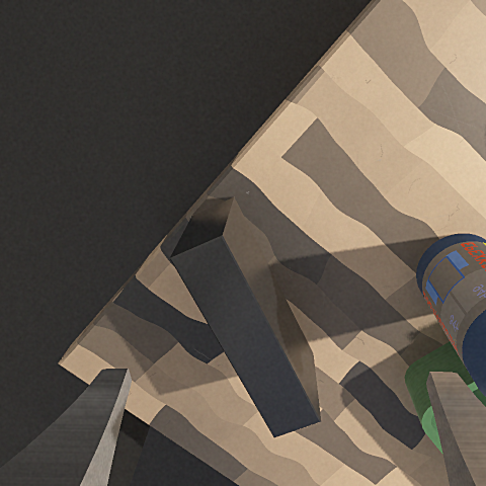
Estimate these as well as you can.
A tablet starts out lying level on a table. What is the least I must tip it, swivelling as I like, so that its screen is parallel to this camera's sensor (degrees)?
22°
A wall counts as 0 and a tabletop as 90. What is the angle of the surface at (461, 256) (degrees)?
0°
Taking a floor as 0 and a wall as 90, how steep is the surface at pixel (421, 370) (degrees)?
90°
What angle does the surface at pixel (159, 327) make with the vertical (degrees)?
90°
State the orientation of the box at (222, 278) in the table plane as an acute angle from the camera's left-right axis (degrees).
64°
